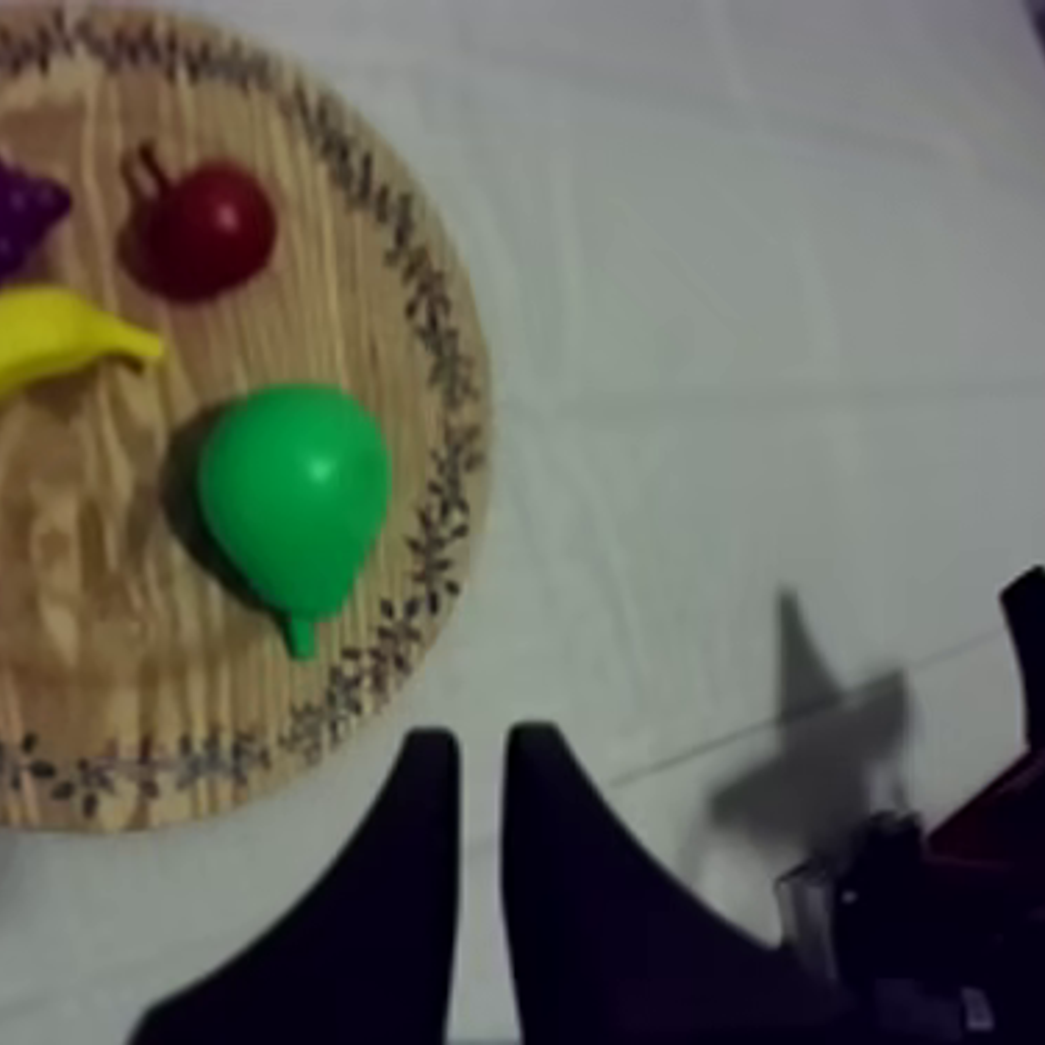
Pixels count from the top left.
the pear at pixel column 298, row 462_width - 0.066 m
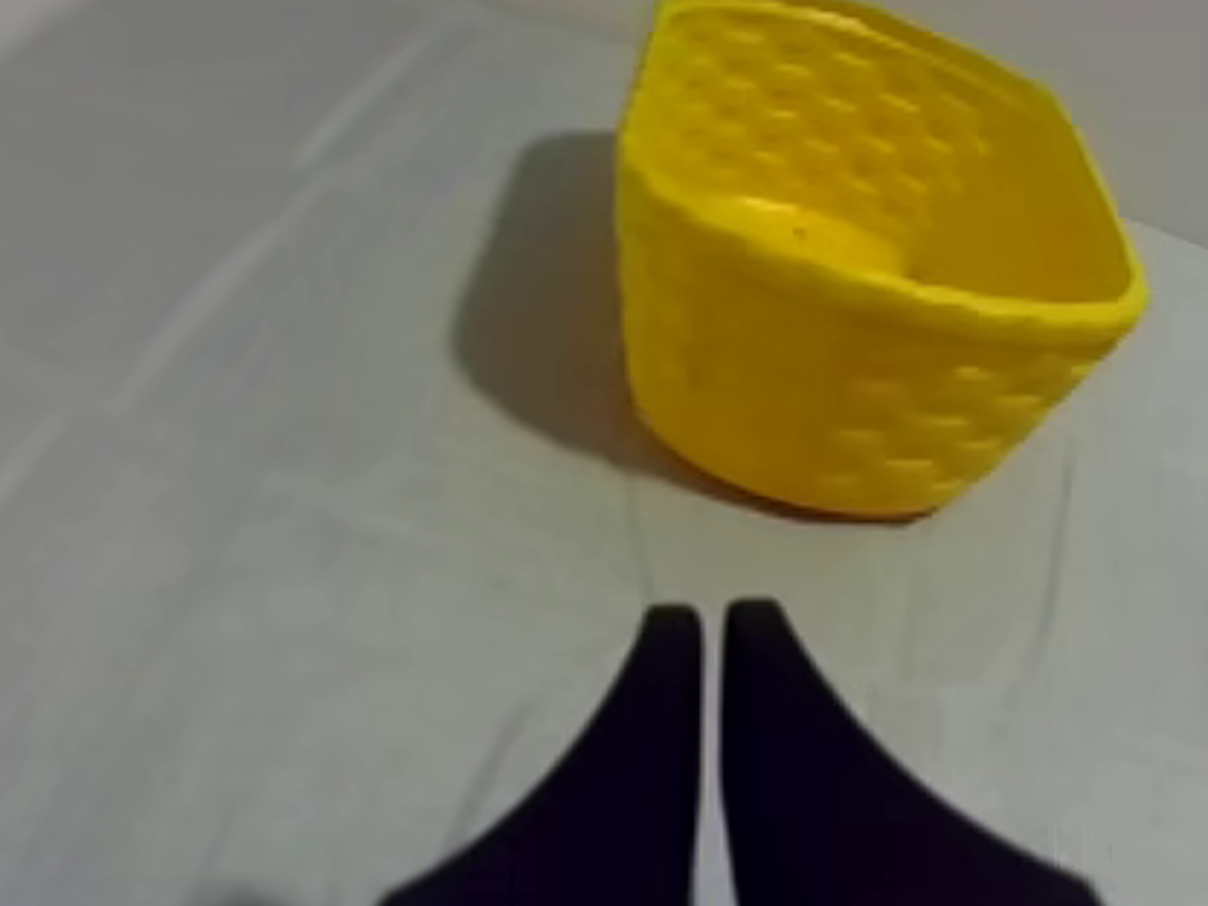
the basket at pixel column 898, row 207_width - 0.167 m
